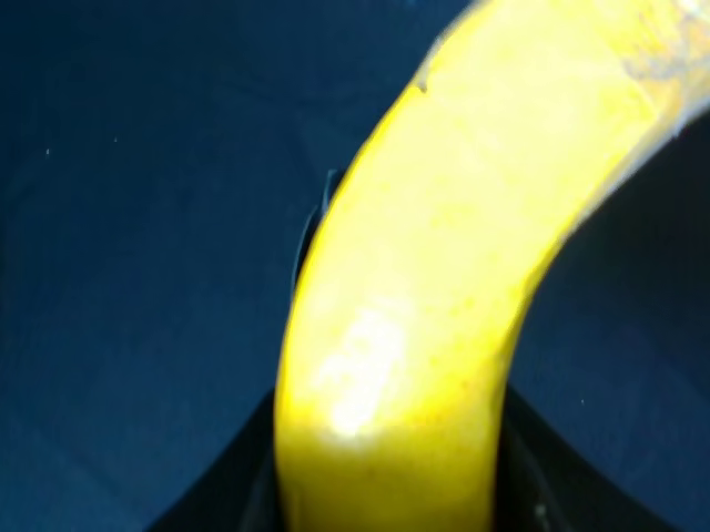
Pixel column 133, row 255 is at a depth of 12.8 inches.
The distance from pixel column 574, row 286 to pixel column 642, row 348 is 1.5 inches.
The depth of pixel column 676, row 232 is 11.6 inches.
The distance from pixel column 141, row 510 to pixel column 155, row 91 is 7.8 inches.
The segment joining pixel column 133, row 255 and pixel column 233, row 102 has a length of 3.5 inches.
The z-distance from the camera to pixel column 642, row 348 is 11.5 inches.
